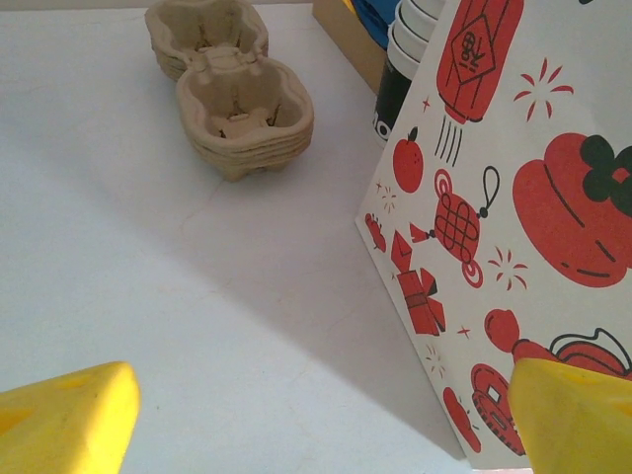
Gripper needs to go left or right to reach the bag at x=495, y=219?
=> Right
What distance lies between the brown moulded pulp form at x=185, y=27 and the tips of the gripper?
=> 0.408 m
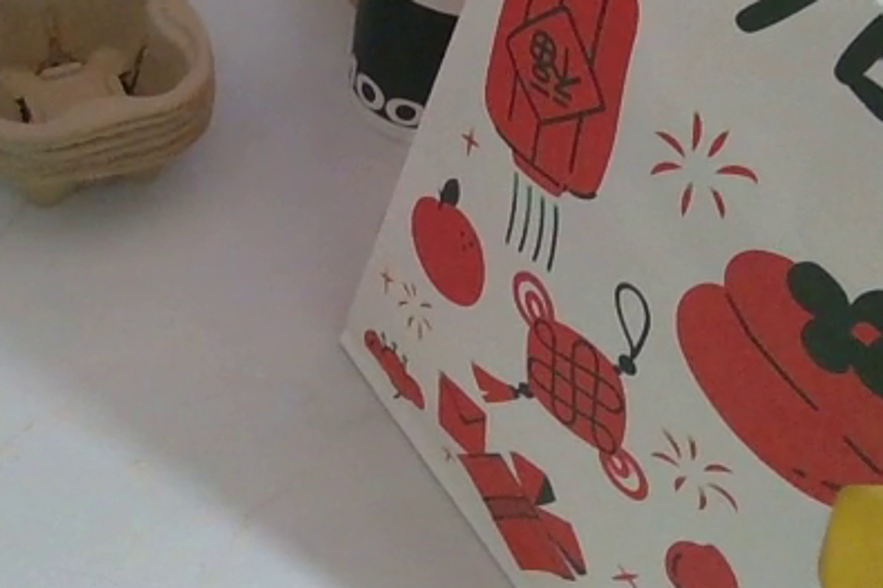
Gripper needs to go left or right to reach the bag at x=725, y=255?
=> Right
